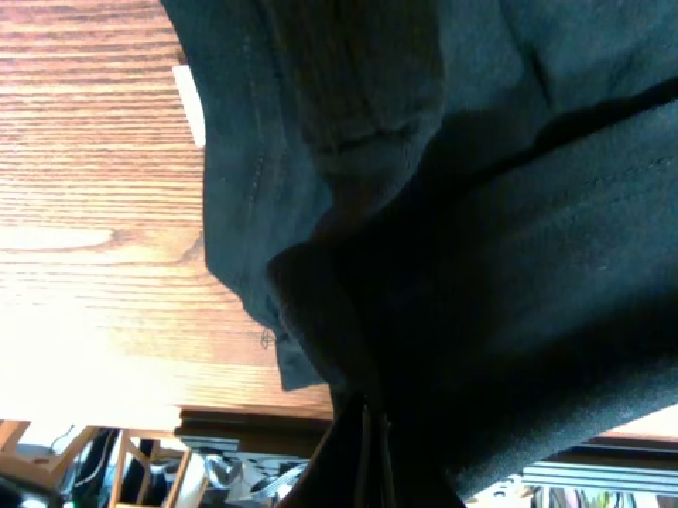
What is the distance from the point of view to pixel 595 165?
0.409 feet

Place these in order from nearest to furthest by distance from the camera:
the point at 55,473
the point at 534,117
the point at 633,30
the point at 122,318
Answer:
the point at 633,30, the point at 534,117, the point at 122,318, the point at 55,473

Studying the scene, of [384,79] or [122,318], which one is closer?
[384,79]

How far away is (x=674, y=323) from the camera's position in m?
0.140

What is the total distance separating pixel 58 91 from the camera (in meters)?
0.146

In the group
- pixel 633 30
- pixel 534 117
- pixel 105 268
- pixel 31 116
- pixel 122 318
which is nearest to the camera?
pixel 633 30

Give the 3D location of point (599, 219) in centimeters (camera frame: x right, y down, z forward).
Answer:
(7.8, -1.0, 13.1)

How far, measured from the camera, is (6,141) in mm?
167

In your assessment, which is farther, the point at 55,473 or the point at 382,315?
the point at 55,473

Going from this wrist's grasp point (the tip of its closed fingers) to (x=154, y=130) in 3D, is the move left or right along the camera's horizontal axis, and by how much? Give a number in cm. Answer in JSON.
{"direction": "left", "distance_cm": 6.6}

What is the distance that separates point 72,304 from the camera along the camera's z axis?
0.836 feet

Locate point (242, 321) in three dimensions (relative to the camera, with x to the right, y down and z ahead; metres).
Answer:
(-0.049, 0.035, 0.241)

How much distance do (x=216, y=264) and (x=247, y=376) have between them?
0.135 m

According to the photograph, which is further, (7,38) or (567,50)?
(7,38)

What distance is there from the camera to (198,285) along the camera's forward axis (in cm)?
22.1

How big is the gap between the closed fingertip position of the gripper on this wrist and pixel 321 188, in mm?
75

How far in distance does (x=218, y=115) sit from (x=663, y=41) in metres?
0.119

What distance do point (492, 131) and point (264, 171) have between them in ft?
0.230

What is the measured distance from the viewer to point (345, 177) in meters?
0.139

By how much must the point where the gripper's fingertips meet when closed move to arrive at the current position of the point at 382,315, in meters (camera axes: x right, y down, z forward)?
(0.008, -0.012, 0.066)

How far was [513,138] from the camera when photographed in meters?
0.128

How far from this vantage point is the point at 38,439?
5.542 feet

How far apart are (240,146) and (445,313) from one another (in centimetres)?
8.6

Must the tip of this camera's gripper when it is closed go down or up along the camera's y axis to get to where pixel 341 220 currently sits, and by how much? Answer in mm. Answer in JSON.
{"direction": "up", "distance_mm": 45}

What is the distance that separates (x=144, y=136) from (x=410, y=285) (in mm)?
100

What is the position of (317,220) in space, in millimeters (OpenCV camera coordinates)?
(-7, -11, 155)

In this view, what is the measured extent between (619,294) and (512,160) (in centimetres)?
5.8
